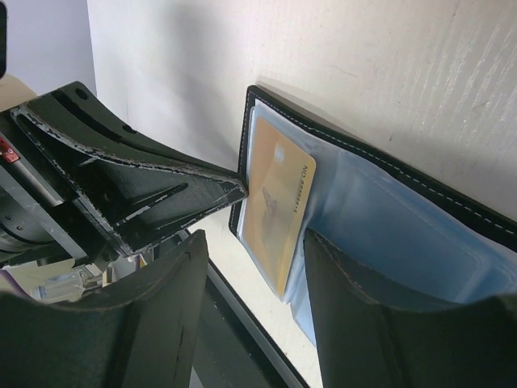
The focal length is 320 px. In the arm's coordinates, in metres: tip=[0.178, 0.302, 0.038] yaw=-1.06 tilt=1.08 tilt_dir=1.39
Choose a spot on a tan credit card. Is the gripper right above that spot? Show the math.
Tan credit card: pixel (283, 170)
Going straight down, the gripper lands at: (291, 225)
Gap right in the picture ~ -0.006 m
Gap up in the picture ~ 0.028 m
Picture right, in the arm's axes = (cos(yaw), sin(yaw)) = (cos(-1.06), sin(-1.06)) = (0.489, -0.872)
Picture up, in the arm's axes = (-sin(yaw), cos(yaw)) = (0.872, 0.489)
Move = gap right * picture right + gap up * picture up = -0.006 * (0.489, -0.872) + 0.028 * (0.872, 0.489) = (0.021, 0.019) m
Target = tip + move = (0.178, 0.302) + (0.021, 0.019) = (0.199, 0.321) m
Distance to move = sqrt(0.021**2 + 0.019**2) = 0.028 m
Lined up (within 0.02 m)? 0.028 >= 0.02, so no
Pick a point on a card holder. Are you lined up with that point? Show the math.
Card holder: pixel (418, 232)
Going straight down, the gripper lands at: (291, 225)
Gap right in the picture ~ 0.063 m
Gap up in the picture ~ 0.017 m, ignoring height (the point only appears below the landing spot because of the viewpoint)
Picture right, in the arm's axes = (cos(yaw), sin(yaw)) = (cos(-1.06), sin(-1.06)) = (0.489, -0.872)
Picture up, in the arm's axes = (-sin(yaw), cos(yaw)) = (0.872, 0.489)
Move = gap right * picture right + gap up * picture up = 0.063 * (0.489, -0.872) + 0.017 * (0.872, 0.489) = (0.046, -0.047) m
Target = tip + move = (0.178, 0.302) + (0.046, -0.047) = (0.224, 0.255) m
Distance to move = sqrt(0.046**2 + (-0.047)**2) = 0.066 m
Lined up (within 0.02 m)? 0.066 >= 0.02, so no
